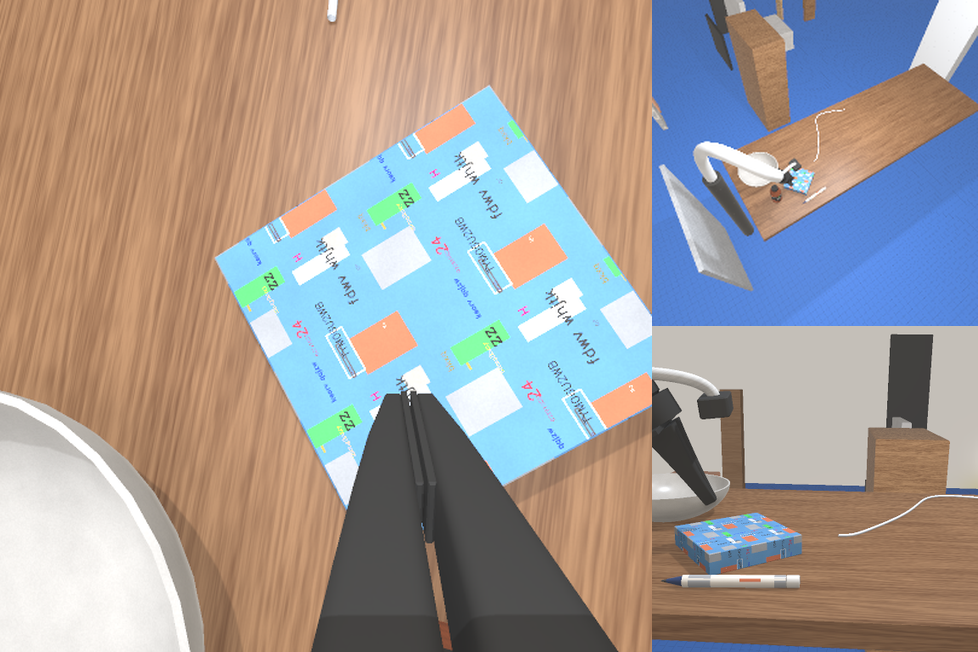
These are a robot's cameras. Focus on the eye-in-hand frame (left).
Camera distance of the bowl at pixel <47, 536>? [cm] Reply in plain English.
The bowl at pixel <47, 536> is at a depth of 19.2 cm.

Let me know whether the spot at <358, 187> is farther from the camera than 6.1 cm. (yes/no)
yes

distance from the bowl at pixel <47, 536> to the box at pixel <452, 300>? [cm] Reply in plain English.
Taking depth into account, the bowl at pixel <47, 536> and the box at pixel <452, 300> are 19.9 cm apart.

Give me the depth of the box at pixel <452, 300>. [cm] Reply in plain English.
The camera sees the box at pixel <452, 300> at a depth of 13.8 cm.

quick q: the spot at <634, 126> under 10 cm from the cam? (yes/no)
no

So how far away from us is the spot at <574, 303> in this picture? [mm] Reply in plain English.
Seen from the camera, the spot at <574, 303> lies at a depth of 128 mm.

